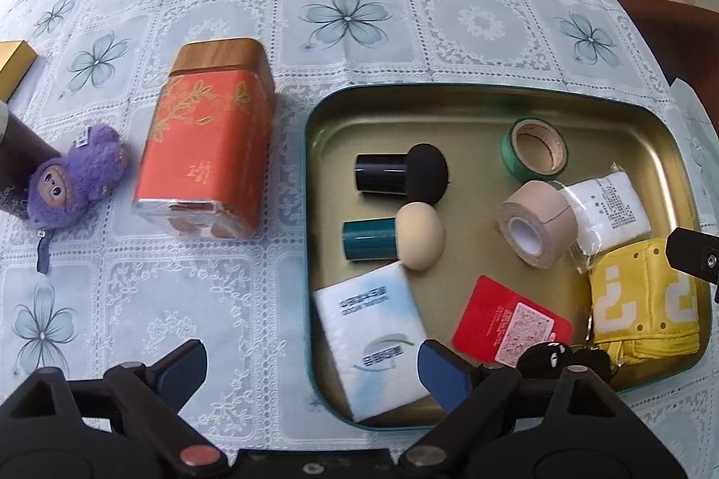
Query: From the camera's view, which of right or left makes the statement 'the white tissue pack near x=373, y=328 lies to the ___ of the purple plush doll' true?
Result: right
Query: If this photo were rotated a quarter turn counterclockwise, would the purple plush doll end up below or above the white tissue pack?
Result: below
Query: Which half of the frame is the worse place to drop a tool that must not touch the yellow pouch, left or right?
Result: right
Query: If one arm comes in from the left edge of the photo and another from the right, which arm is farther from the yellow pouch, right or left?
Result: left
